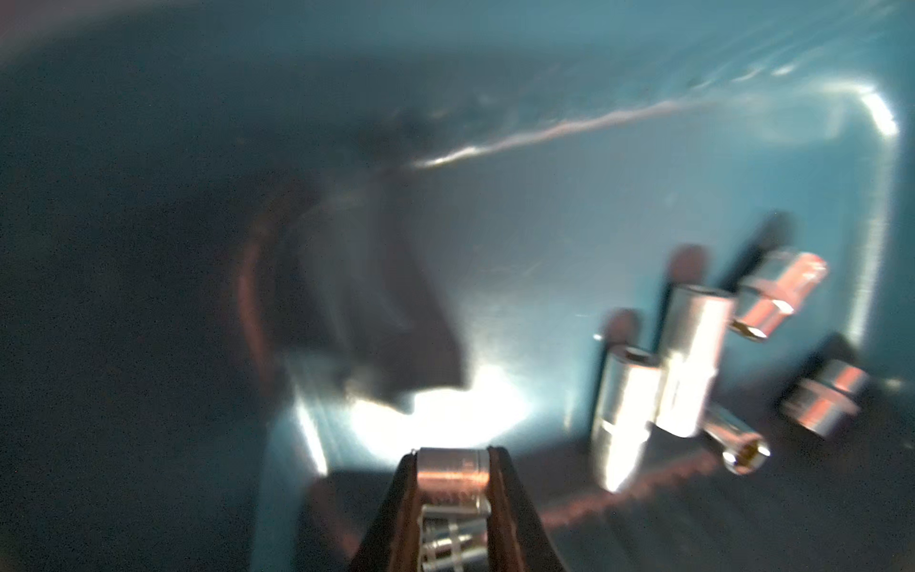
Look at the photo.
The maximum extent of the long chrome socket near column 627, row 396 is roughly 50 mm.
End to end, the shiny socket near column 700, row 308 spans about 48 mm.
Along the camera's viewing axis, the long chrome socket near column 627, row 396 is 108 mm out.
